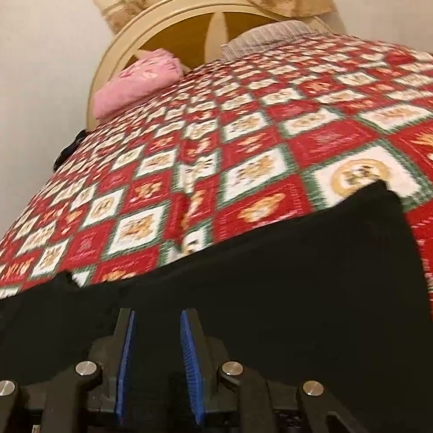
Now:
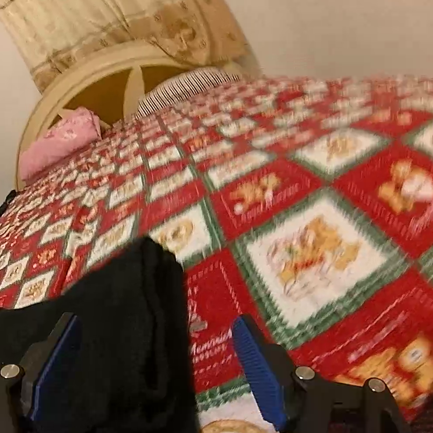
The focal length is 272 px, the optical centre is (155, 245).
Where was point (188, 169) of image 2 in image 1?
[325, 110]
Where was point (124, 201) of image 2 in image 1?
[247, 136]
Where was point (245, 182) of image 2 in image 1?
[424, 132]
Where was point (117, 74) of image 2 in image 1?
[198, 17]
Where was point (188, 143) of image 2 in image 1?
[305, 87]
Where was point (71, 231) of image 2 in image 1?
[180, 163]
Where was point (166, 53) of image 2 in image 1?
[249, 1]
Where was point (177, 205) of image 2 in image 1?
[344, 142]
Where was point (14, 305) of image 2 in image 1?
[109, 246]
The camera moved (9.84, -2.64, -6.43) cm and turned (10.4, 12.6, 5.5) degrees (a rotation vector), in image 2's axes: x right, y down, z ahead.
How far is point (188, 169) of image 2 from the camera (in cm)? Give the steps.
Match in image 1: (325, 110)
Lens distortion: too large to triangulate
Depth by eye ≈ 44.6 cm
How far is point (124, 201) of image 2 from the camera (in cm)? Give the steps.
Match in image 1: (247, 136)
Lens distortion: too large to triangulate
Depth by eye ≈ 49.0 cm
